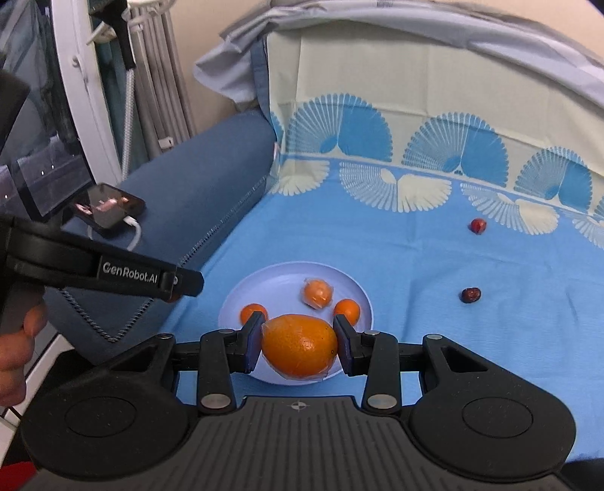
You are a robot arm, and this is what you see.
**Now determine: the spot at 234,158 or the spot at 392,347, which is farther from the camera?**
spot at 234,158

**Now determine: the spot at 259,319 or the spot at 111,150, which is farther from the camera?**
spot at 111,150

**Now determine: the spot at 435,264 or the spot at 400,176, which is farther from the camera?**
spot at 400,176

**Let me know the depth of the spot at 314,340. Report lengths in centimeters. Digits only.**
11.6

